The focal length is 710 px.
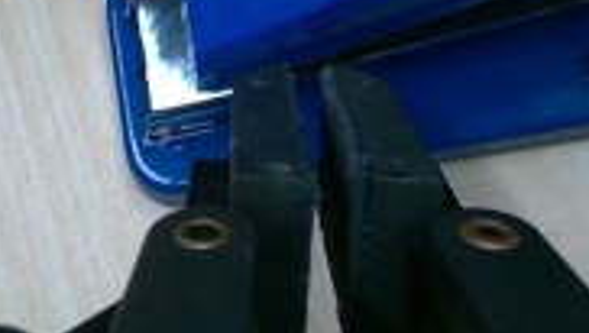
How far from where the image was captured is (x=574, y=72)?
0.408 ft

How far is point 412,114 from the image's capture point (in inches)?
5.06

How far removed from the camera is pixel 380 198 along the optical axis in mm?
74

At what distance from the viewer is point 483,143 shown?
12.6cm

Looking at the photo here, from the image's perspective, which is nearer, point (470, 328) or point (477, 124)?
point (470, 328)

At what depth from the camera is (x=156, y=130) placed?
13.5 cm

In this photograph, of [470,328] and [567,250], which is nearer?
[470,328]

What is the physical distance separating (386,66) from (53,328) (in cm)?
7.9

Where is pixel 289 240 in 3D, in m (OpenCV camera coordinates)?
(-0.001, 0.007, 0.074)

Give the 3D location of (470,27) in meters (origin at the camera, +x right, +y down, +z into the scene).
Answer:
(0.031, -0.025, 0.125)

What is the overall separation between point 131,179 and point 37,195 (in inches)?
0.78

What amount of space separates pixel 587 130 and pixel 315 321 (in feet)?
0.190

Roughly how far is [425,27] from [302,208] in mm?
64

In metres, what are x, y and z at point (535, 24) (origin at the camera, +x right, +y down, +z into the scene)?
(0.043, -0.026, 0.127)

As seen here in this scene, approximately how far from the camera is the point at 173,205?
0.439 feet

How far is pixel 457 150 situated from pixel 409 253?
5.6cm

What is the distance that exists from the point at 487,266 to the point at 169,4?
0.319 ft

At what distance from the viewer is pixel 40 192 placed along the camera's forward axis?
14.0 cm

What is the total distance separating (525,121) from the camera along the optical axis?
0.124 metres

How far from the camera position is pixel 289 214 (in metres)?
0.073
